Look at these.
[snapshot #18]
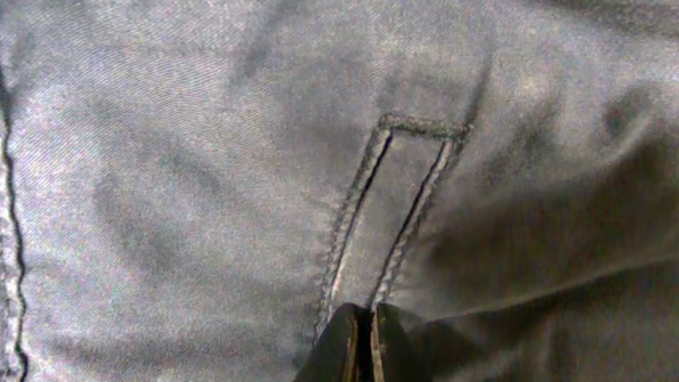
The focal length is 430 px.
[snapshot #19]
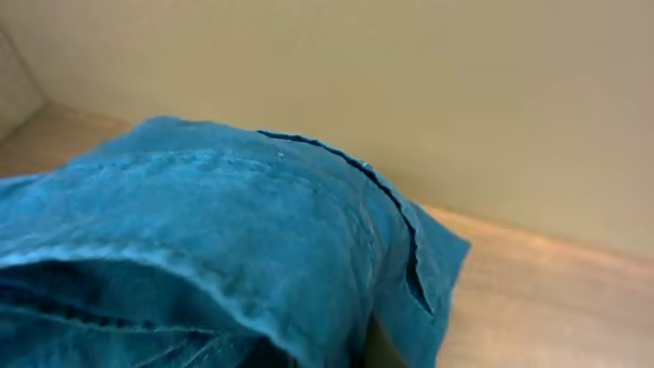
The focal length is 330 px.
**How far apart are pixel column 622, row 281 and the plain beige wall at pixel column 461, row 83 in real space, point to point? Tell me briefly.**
I get 34.9 cm.

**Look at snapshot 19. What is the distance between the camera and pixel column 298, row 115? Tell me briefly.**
It's roughly 35.1 cm from the lens.

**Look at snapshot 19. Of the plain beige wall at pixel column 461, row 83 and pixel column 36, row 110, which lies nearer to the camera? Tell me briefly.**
The plain beige wall at pixel column 461, row 83 is the nearer one.

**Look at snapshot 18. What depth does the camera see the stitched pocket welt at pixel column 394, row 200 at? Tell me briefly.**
It's 10.2 cm away.

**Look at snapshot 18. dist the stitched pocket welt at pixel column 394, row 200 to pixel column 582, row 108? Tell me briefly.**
My estimate is 5.5 cm.

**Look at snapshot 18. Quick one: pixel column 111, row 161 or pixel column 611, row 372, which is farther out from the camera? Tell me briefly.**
Pixel column 611, row 372 is deeper.

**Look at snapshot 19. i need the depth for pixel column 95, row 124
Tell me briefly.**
I'd estimate 42.6 cm.

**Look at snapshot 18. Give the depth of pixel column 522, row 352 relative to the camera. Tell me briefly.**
It's roughly 11.6 cm from the lens.

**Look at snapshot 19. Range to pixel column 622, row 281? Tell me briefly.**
Around 40.8 cm.

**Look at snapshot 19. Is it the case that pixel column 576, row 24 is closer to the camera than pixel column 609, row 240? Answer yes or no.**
yes

